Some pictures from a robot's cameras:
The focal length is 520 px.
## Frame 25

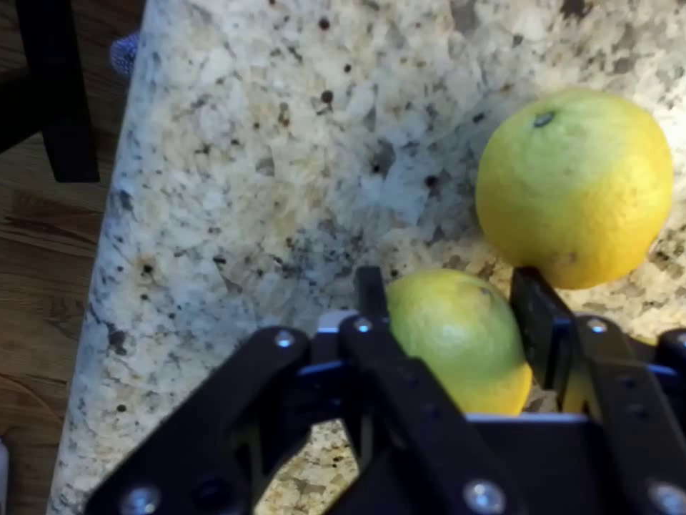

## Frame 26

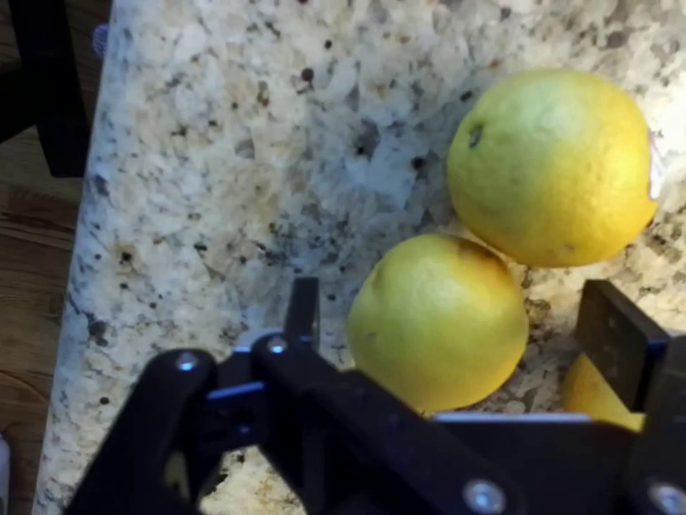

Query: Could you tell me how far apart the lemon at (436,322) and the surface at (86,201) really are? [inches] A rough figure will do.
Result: The real-world distance between the lemon at (436,322) and the surface at (86,201) is approximately 5 inches.
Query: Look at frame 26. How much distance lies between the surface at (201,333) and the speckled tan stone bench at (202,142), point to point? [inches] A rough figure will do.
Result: The surface at (201,333) and the speckled tan stone bench at (202,142) sit about 3 inches from each other.
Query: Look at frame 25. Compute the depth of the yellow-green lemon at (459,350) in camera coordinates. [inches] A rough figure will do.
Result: Looking through the camera, the yellow-green lemon at (459,350) is about 6 inches away.
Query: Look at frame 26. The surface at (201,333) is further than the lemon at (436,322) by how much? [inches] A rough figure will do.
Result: Behind the lemon at (436,322), at a greater camera distance, sits the surface at (201,333), by 2 inches.
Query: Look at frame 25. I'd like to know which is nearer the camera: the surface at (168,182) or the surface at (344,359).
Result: Of the surface at (168,182) and the surface at (344,359), nearest the camera position is the surface at (344,359).
